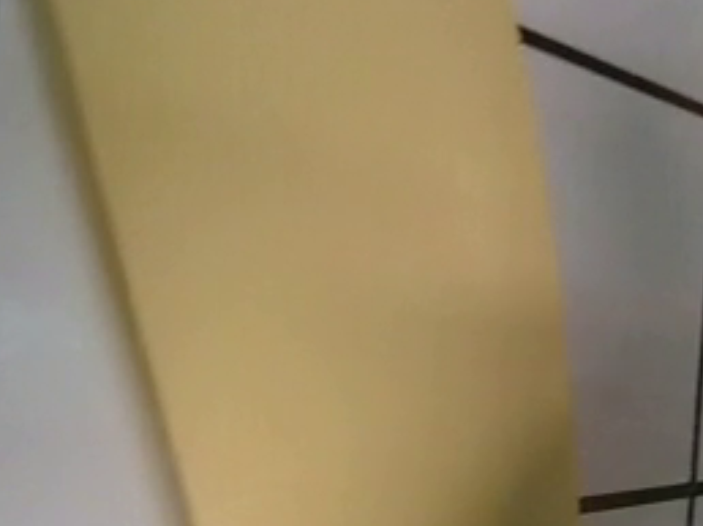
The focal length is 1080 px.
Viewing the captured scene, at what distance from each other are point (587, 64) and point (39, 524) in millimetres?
150

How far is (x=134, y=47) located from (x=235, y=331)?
0.046 meters

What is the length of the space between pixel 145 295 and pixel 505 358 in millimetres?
86

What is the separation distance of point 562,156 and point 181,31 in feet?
0.323

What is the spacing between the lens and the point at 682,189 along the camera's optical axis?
0.269 metres

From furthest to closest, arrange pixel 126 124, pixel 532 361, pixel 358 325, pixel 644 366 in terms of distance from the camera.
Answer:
pixel 644 366
pixel 532 361
pixel 358 325
pixel 126 124

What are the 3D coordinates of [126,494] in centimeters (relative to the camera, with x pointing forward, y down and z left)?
(16.3, 3.4, 3.2)

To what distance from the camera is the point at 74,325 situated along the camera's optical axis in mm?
157

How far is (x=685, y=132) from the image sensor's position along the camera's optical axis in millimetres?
269

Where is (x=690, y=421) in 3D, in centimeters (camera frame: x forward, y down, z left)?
(27.6, 4.2, -8.9)

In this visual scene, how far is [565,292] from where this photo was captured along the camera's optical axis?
235 mm

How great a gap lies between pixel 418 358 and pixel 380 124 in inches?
1.75

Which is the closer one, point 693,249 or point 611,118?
point 611,118

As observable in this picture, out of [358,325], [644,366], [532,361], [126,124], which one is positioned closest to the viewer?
[126,124]

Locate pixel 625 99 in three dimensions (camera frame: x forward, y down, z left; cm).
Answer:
(24.9, -3.9, -6.5)

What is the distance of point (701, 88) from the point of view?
273 millimetres

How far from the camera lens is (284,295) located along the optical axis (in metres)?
0.182

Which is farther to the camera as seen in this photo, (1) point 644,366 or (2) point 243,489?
(1) point 644,366

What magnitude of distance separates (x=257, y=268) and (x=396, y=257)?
0.104 ft

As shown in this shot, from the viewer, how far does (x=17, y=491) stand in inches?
5.98

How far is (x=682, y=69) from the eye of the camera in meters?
0.266

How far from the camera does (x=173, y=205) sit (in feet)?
0.545
